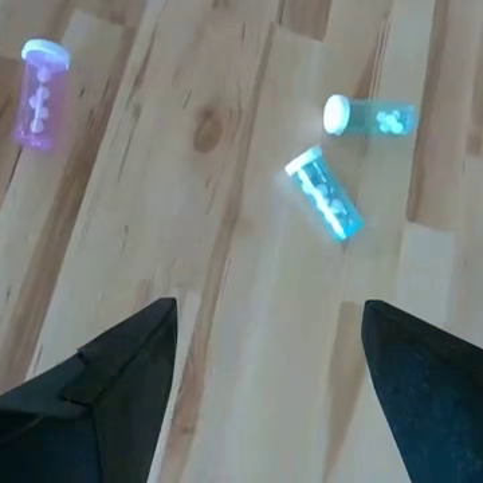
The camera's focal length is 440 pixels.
**Question:** In a left-right mirrored copy of the photo, which side of the pink medicine bottle at pixel 46,58 is the white cap at pixel 336,114 on, right or left?
**Answer:** left

**Question:** Hauling the pink medicine bottle at pixel 46,58 over to the white cap at pixel 336,114, which side of the pink medicine bottle at pixel 46,58 is the leading side, left or right?
**Answer:** right

